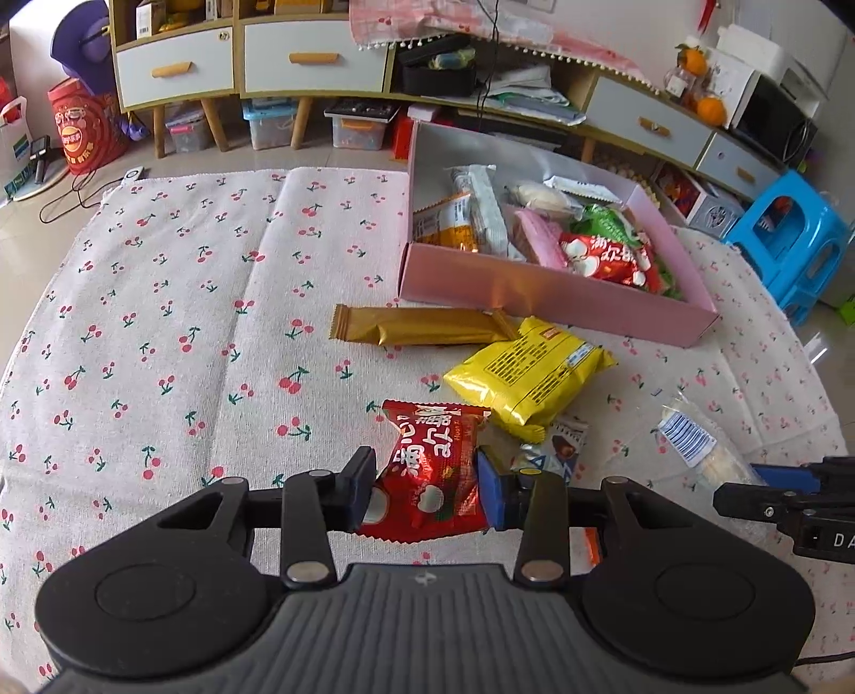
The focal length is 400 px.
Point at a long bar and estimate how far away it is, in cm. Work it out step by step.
Position in the image: (422, 326)
Edges: (331, 325), (519, 331)
Span in pixels = sqrt((519 - 331)^2 + (331 - 325)^2) = 188 px
Physical span ≈ 10.8 cm
Distance from the camera = focal length * physical span / span in pixels = 400 * 10.8 / 188 = 23.0 cm
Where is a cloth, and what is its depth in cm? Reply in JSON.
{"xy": [160, 319], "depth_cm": 21.3}
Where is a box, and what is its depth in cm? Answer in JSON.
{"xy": [556, 298], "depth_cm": 24.4}
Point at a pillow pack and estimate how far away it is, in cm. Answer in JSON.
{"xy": [530, 374], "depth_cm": 19.8}
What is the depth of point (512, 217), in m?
0.296
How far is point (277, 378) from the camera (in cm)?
20.5
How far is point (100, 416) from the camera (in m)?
0.169
